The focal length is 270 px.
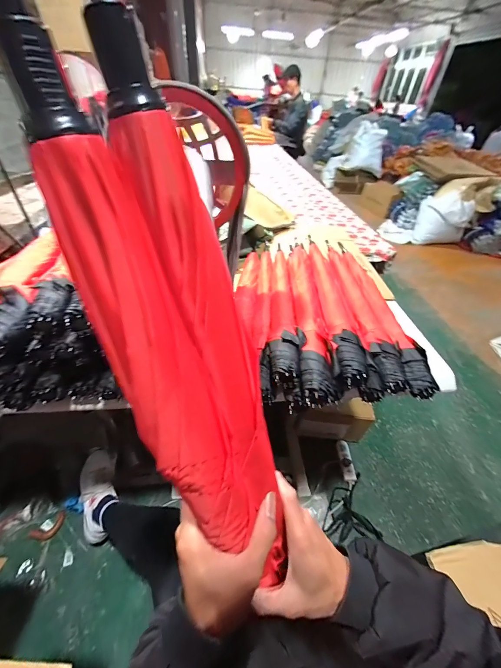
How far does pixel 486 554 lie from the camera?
0.517 meters

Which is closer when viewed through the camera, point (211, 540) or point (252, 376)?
point (252, 376)

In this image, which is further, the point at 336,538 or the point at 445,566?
the point at 336,538

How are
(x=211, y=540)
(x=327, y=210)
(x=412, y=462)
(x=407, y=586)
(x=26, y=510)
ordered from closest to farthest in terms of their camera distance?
(x=211, y=540)
(x=407, y=586)
(x=26, y=510)
(x=412, y=462)
(x=327, y=210)

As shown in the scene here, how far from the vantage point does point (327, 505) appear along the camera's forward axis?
1.021m

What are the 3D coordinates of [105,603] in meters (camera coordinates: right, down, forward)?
(-0.436, 0.809, 0.796)

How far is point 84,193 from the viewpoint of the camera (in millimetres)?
114

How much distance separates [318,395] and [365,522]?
0.849 meters

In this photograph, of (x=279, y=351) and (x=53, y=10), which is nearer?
(x=279, y=351)

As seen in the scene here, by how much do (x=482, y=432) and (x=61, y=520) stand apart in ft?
5.917

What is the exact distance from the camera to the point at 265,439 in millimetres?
247

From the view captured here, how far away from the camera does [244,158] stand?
510 millimetres

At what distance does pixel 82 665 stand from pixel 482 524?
1.383 m

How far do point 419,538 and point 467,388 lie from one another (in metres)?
0.895

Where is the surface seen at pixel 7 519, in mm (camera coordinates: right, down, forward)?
(-824, 630, 900)

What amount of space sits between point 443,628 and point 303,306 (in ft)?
1.692

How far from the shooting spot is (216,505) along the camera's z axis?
21.3cm

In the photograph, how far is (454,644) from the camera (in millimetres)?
269

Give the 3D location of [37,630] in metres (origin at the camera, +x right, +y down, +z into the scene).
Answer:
(-0.618, 0.862, 0.771)

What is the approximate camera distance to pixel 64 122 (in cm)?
11.2

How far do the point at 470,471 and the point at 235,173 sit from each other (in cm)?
148.2

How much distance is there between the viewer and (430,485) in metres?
1.099

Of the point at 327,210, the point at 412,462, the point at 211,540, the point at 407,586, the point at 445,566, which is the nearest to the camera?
the point at 211,540
